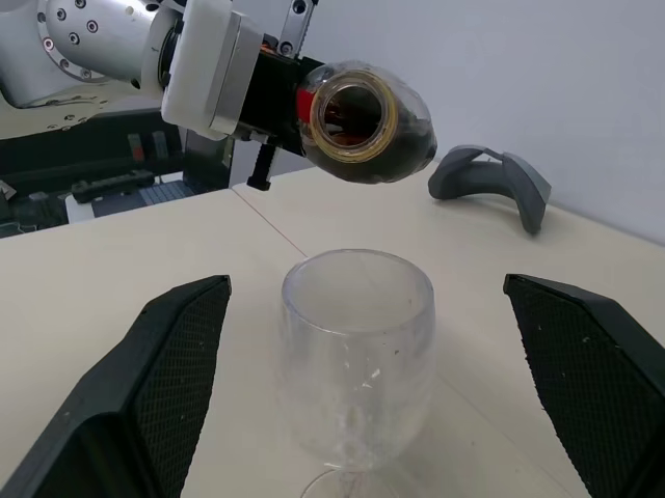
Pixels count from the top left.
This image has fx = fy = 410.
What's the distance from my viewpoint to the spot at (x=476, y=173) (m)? Roughly 0.634 meters.
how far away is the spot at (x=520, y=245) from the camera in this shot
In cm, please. Somewhere near 54.1 centimeters.
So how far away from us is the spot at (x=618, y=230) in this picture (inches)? Roughly 23.0 inches from the viewpoint.
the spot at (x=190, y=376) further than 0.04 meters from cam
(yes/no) yes
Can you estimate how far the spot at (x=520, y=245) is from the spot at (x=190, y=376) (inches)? roughly 21.5 inches
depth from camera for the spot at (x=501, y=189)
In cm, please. The spot at (x=501, y=189) sits about 62.7 centimeters away.
